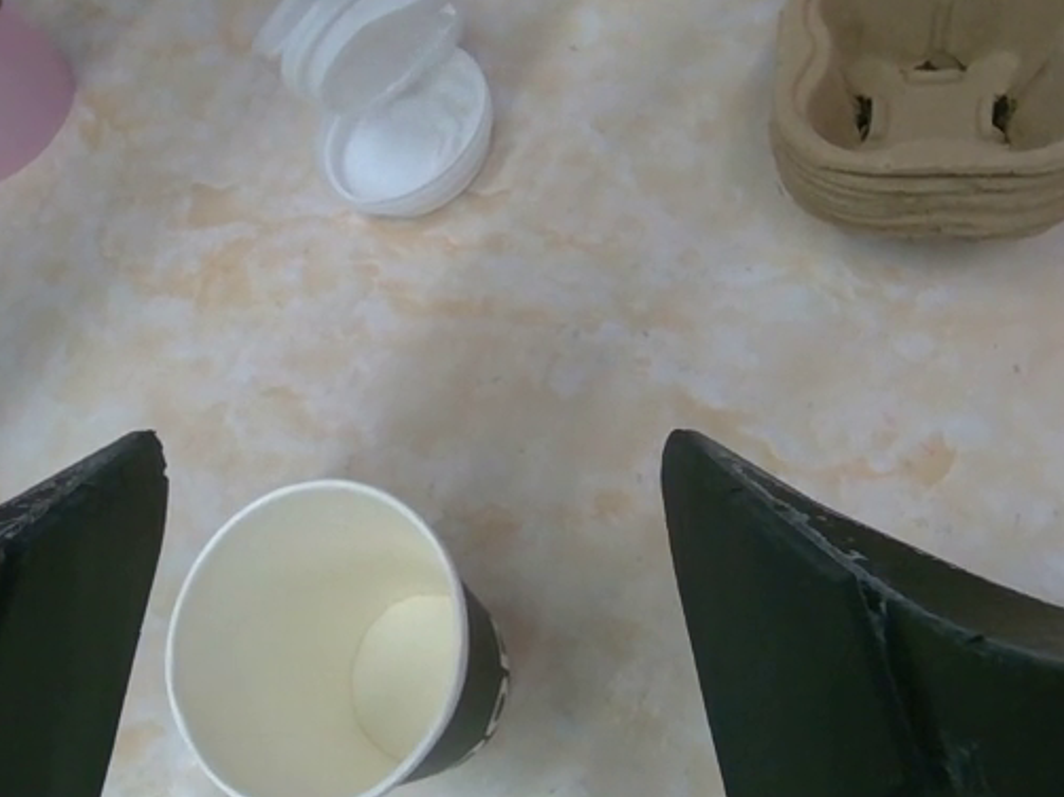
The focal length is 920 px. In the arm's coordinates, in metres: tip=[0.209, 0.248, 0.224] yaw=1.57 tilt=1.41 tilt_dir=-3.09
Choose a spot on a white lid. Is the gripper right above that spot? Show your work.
White lid: at (367, 24)
Spot straight below the gripper: (608, 669)
Gap right in the picture ~ -0.061 m
Gap up in the picture ~ 0.238 m
Picture right, in the arm's axes = (cos(yaw), sin(yaw)) = (cos(1.57), sin(1.57)) = (0.001, 1.000)
Picture up, in the arm's axes = (-sin(yaw), cos(yaw)) = (-1.000, 0.001)
Move = gap right * picture right + gap up * picture up = -0.061 * (0.001, 1.000) + 0.238 * (-1.000, 0.001) = (-0.238, -0.061) m
Target = tip + move = (0.209, 0.248) + (-0.238, -0.061) = (-0.029, 0.187) m
Length of the move = sqrt((-0.238)**2 + (-0.061)**2) = 0.246 m
Lined up (within 0.02 m)? 0.246 >= 0.02, so no
